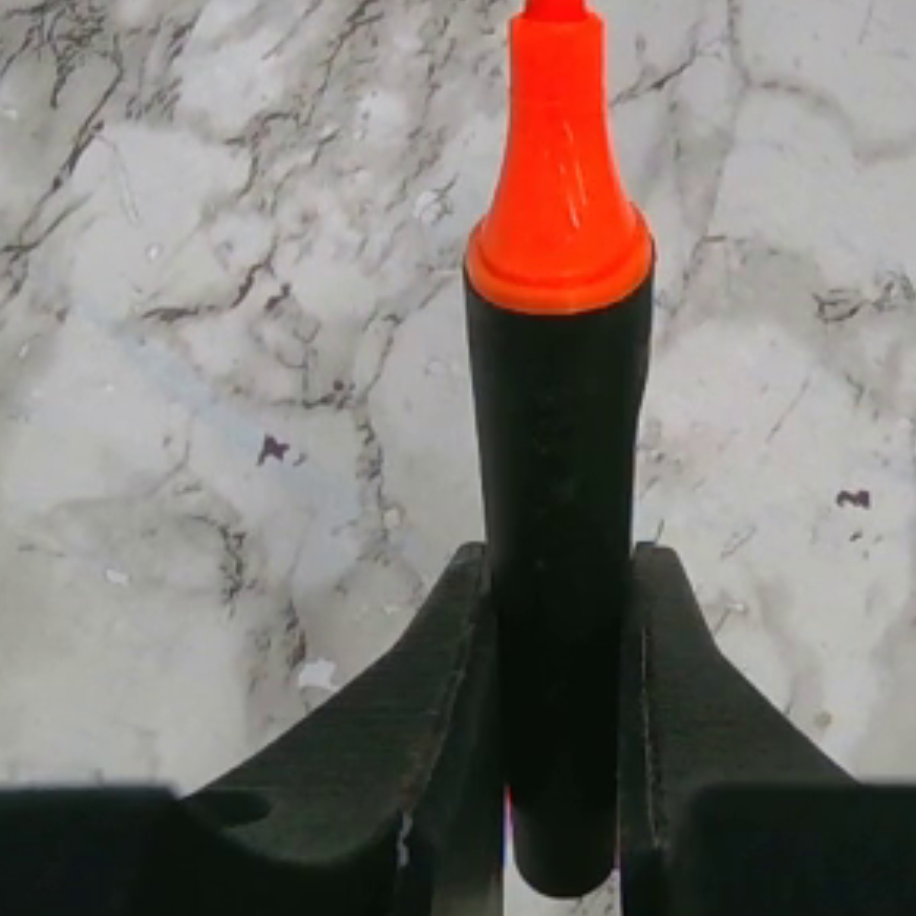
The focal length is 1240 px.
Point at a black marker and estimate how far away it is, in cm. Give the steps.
Position in the image: (561, 407)
Edges: (476, 420), (637, 420)
Size in pixels = 637 - 476 = 161 px
Actual size ≈ 1.4 cm
Depth = focal length · actual size / size in pixels = 1240 · 1.4 / 161 = 10.8 cm
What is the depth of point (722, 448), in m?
0.289
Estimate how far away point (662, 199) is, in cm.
28.9
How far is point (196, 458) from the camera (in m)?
0.247
